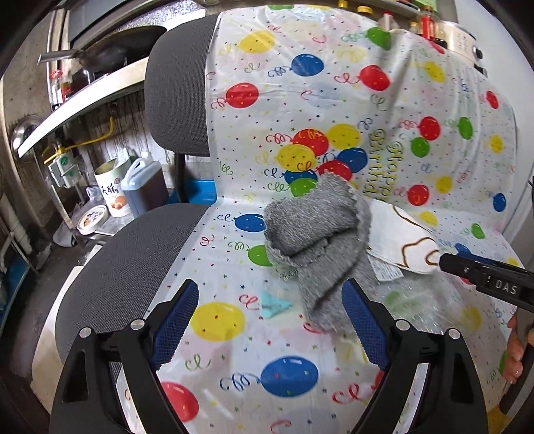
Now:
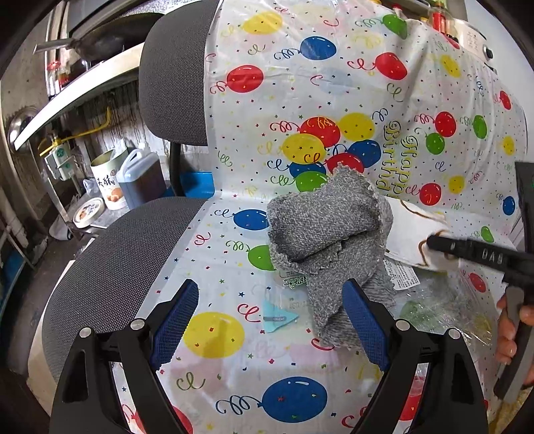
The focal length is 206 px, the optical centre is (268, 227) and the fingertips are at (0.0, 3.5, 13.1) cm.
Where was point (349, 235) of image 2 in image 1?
[333, 232]
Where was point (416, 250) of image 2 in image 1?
[398, 252]
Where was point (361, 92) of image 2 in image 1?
[347, 104]
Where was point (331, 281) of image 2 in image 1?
[318, 271]
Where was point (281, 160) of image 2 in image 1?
[276, 168]
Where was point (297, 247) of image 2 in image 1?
[289, 243]
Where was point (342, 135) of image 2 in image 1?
[331, 144]
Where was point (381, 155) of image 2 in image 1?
[368, 160]
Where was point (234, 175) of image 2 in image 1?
[235, 183]
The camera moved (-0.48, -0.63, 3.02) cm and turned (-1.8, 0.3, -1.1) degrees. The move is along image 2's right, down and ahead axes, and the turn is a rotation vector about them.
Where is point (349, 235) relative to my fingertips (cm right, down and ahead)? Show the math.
In image 1: (333, 232)
Lens distortion: too large to triangulate
Depth by eye ≈ 15.4 cm
Right of the camera ≈ 6.4 cm
Down from the camera ≈ 0.6 cm
Offset = (right, down, depth) − fingertips = (6.4, 0.6, 15.4) − (0.0, 3.5, 13.1) = (6.4, -2.9, 2.3) cm
Would the fingertips close on that exact spot? no
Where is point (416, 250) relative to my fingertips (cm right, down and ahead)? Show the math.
In image 1: (398, 252)
Lens distortion: too large to triangulate
Depth by eye ≈ 18.5 cm
Right of the camera ≈ 16.3 cm
Down from the camera ≈ 2.6 cm
Offset = (right, down, depth) − fingertips = (16.3, 2.6, 18.5) − (0.0, 3.5, 13.1) = (16.3, -0.9, 5.4) cm
Would the fingertips close on that exact spot? no
